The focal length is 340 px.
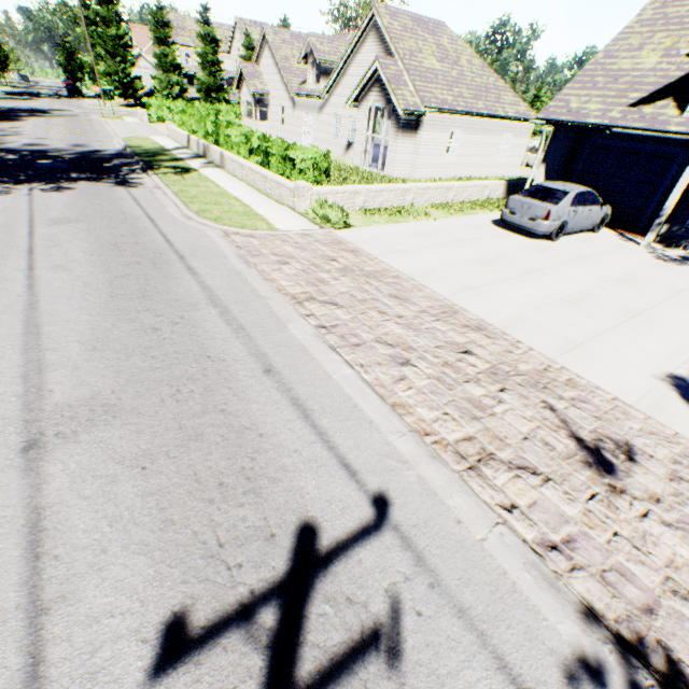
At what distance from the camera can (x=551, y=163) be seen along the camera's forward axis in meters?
14.9

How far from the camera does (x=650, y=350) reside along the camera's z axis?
21.2 feet

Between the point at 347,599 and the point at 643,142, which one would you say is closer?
the point at 347,599

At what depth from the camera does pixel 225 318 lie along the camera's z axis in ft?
19.7

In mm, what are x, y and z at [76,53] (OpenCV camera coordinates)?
(-38658, -42081, 49781)

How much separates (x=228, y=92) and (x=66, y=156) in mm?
43469

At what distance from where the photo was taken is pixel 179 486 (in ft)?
11.3

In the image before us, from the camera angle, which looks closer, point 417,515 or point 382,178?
point 417,515

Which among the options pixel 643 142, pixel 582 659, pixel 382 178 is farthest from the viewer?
pixel 382 178

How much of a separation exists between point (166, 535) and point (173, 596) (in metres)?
0.52

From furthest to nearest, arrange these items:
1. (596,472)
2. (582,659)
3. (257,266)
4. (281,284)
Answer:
1. (257,266)
2. (281,284)
3. (596,472)
4. (582,659)

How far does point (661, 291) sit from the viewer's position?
29.5 ft

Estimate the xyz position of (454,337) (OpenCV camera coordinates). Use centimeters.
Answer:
(197, -12, 614)

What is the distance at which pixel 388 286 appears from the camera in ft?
25.0

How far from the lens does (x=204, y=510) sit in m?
3.26

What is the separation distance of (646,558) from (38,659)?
5.00 metres

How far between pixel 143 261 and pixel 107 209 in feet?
14.8

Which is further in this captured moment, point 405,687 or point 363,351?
point 363,351

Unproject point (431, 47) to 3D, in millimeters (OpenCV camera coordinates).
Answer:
(4976, -17030, 19781)

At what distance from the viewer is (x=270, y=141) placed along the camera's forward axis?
13.7m

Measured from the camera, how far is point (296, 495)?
3457 mm

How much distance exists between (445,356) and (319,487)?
304 cm

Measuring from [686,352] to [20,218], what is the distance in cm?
1567
